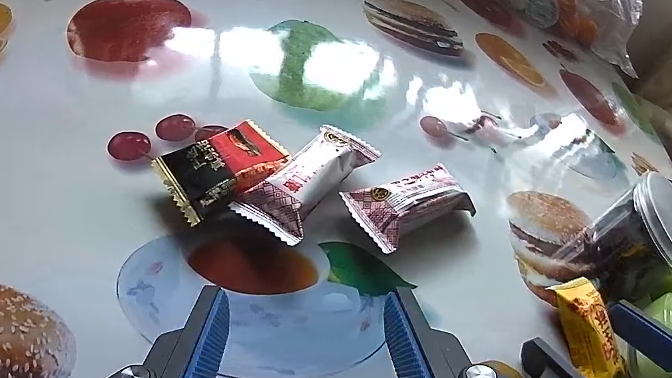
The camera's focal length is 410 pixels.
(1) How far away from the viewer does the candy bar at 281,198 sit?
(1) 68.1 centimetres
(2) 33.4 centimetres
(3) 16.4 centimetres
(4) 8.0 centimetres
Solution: 3
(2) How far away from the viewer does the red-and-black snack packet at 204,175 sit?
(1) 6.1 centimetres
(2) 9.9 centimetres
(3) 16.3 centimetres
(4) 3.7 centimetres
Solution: 3
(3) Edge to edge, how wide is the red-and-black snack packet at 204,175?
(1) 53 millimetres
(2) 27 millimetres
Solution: 2
